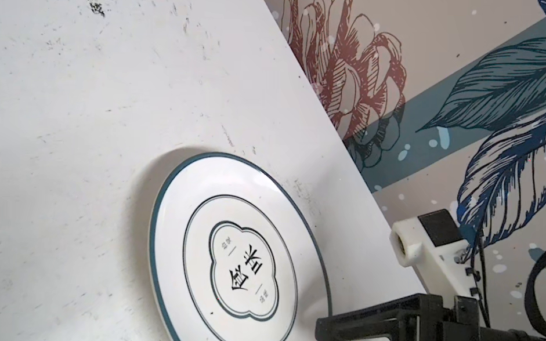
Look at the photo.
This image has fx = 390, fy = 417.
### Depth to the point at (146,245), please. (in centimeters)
24.6 cm

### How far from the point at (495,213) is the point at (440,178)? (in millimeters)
76 mm

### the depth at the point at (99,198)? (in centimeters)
23.5 cm

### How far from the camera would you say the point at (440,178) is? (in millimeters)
563 mm

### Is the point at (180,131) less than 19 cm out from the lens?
no

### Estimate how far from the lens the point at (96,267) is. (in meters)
0.213 m

